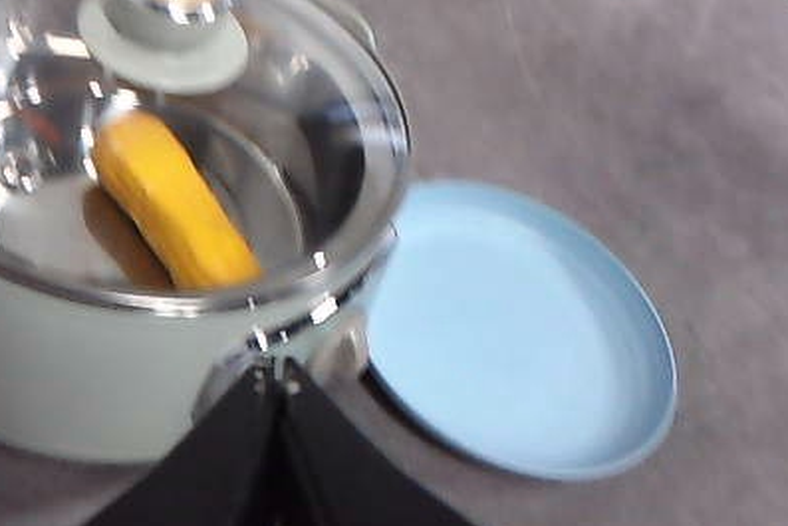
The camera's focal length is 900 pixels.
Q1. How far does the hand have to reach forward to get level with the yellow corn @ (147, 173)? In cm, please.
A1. That'd be 30 centimeters.

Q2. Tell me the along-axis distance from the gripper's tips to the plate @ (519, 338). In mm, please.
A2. 348 millimeters in the pointing direction.

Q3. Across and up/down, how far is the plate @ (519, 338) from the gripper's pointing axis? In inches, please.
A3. The sideways and vertical offset from the gripper's axis to the plate @ (519, 338) is 6 inches to the right and 7 inches down.

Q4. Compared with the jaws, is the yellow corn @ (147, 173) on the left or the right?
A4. Left for the yellow corn @ (147, 173).

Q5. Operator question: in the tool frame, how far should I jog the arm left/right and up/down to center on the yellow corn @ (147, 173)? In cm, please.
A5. Move the gripper 6 centimeters to the left and 7 centimeters down.

